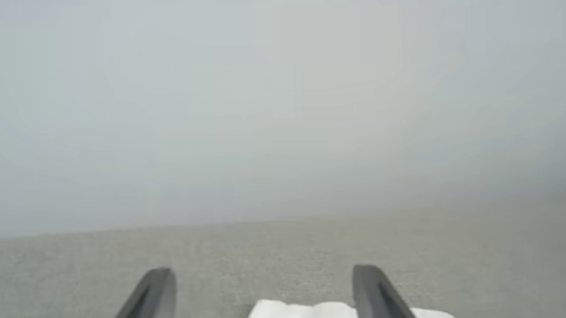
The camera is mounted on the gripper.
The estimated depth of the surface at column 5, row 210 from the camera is 40 centimetres.
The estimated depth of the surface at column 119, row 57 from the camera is 35 centimetres.
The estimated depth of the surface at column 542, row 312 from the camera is 32 centimetres.
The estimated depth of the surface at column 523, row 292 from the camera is 33 centimetres.
